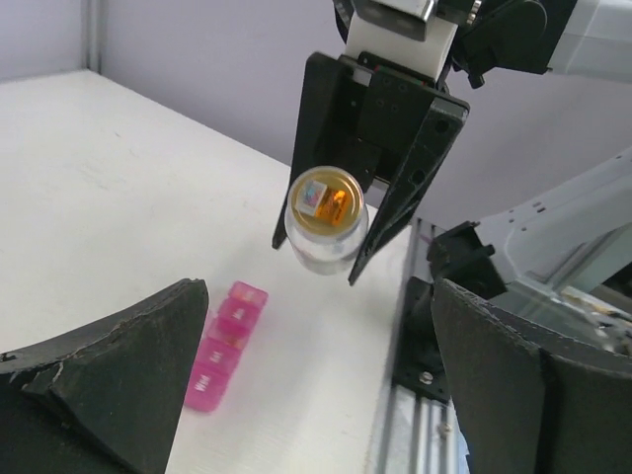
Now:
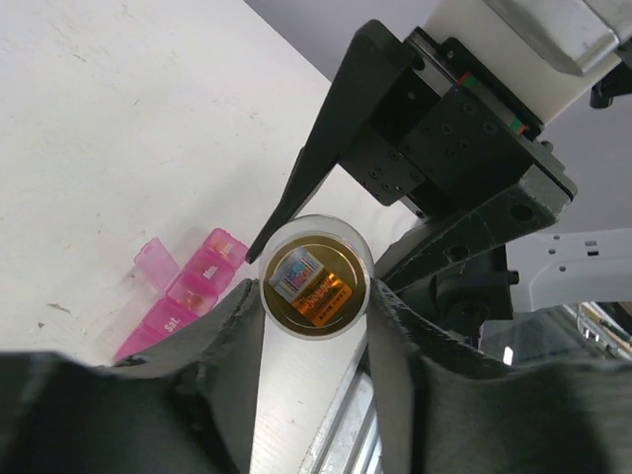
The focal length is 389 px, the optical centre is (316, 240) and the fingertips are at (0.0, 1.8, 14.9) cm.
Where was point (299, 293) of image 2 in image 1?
[316, 207]
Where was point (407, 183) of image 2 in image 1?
[371, 162]
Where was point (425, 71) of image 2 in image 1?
[354, 75]
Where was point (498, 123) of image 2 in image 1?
[406, 83]
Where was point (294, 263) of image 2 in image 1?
[308, 190]
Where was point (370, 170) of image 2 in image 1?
[347, 165]
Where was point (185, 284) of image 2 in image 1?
[220, 326]
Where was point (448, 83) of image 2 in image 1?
[369, 74]
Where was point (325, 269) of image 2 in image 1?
[329, 186]
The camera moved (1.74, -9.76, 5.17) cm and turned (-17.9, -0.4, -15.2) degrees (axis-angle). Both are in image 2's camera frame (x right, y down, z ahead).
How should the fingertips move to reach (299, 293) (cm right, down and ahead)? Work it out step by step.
Match in image 1: (316, 207)
Lens distortion: small
With the camera's turn undone = (316, 207) rotated by (17.9, 0.4, 15.2) degrees = (345, 80)
Disparity in y = 80 - 293 = -213 px
Pixels from centre = 80 - 240 = -160 px
Depth = (focal length · move down - pixels from centre · move ahead) / disparity = (389 · (-9.76) - (-160) · 5.17) / (-213) = (-3796.64 - (-827.2)) / (-213) = -2969.44 / (-213) = 13.9 cm
Right of the camera = (x - centre x) · depth / focal length = (299 - 316) · 13.9 / 389 = -0.6 cm
Down from the camera = (y - centre y) · depth / focal length = (293 - 240) · 13.9 / 389 = 1.9 cm
From the fingertips = (right, down, depth) - fingertips = (-0.6, 1.9, 13.9) - (0.0, 1.8, 14.9) = (-0.6, 0.1, -1.0) cm
Would closing now pinch that exact spot? yes
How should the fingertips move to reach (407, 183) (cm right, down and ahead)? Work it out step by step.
Match in image 1: (371, 162)
Lens distortion: small
With the camera's turn undone = (371, 162) rotated by (17.9, 0.4, 15.2) degrees = (418, 44)
Disparity in y = 44 - 183 = -139 px
Pixels from centre = 44 - 240 = -196 px
Depth = (focal length · move down - pixels from centre · move ahead) / disparity = (389 · (-9.76) - (-196) · 5.17) / (-139) = (-3796.64 - (-1013.32)) / (-139) = -2783.32 / (-139) = 20.0 cm
Right of the camera = (x - centre x) · depth / focal length = (407 - 316) · 20.0 / 389 = 4.7 cm
Down from the camera = (y - centre y) · depth / focal length = (183 - 240) · 20.0 / 389 = -2.9 cm
From the fingertips = (right, down, depth) - fingertips = (4.7, -2.9, 20.0) - (0.0, 1.8, 14.9) = (4.7, -4.7, 5.1) cm
Would closing now pinch that exact spot? no
